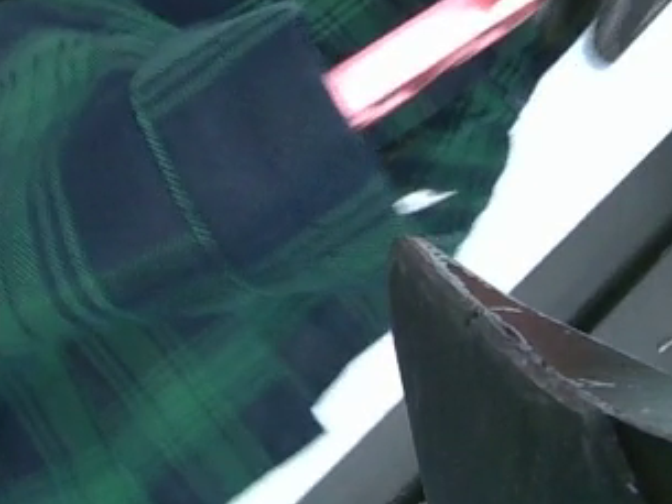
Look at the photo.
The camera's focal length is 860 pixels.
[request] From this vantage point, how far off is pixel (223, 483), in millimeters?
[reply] 419
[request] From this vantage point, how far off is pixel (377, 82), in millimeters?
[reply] 187
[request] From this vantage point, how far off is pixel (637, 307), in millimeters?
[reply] 485
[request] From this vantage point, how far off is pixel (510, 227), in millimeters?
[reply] 481
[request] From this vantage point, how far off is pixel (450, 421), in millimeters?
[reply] 120
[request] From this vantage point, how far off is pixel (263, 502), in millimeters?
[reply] 425
